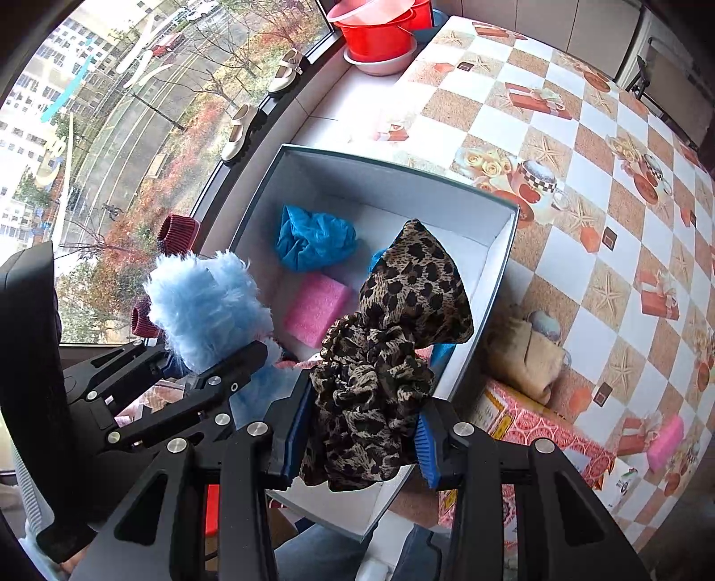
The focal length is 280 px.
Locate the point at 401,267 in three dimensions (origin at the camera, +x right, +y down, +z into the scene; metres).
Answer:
(0.017, -0.016, 0.114)

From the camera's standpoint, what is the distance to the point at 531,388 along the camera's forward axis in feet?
0.575

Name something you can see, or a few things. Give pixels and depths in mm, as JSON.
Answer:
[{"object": "checkered table", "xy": [559, 134], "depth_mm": 230}, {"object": "pink sponge", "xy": [317, 309], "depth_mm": 261}, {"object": "leopard cloth", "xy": [393, 340], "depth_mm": 107}]

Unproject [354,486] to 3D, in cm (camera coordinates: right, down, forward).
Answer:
(-0.3, 7.4, 9.5)

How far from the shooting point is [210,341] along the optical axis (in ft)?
0.426

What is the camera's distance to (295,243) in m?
0.234

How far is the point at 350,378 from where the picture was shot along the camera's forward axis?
98 millimetres

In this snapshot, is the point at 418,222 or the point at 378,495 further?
the point at 378,495

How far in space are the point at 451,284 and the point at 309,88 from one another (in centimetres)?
120.8

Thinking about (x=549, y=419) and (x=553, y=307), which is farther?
(x=553, y=307)

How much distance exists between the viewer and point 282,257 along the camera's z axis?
0.789 feet

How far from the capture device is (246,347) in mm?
150

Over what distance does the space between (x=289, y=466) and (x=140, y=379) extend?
124mm

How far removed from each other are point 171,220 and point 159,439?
894 mm

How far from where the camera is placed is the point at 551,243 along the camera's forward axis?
233 mm

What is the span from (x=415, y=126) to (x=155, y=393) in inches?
43.06

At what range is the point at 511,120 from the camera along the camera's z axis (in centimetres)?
24.9

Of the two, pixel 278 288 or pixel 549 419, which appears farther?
pixel 278 288
